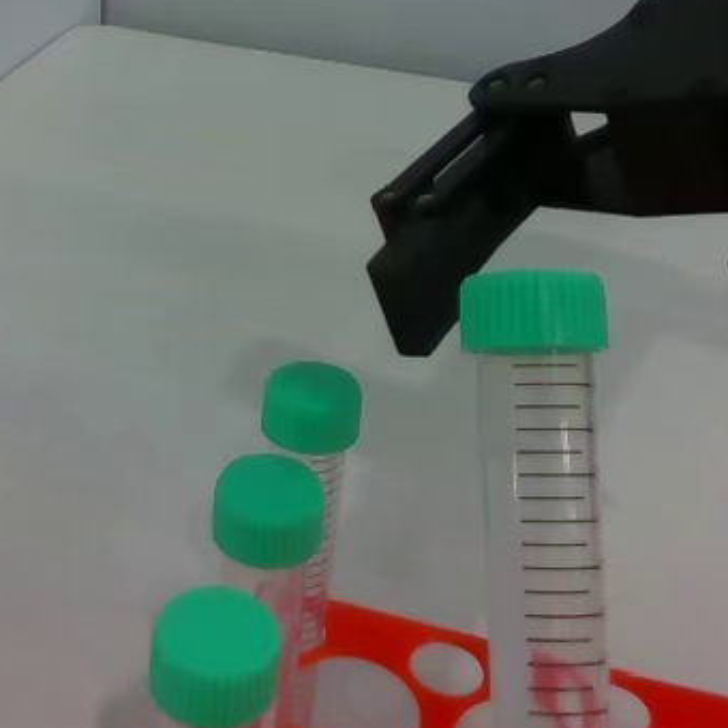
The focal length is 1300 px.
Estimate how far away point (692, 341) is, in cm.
54.0
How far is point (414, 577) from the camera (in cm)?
40.0
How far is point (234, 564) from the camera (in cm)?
24.1
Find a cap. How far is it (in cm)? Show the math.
Pixel: (215, 641)
Edges: (151, 651), (276, 666)
Size in pixels = sqrt((276 - 151)^2 + (666 - 651)^2) = 126 px
Actual size ≈ 2.0 cm
Distance from the camera = focal length * actual size / size in pixels = 1300 * 2.0 / 126 = 20.6 cm
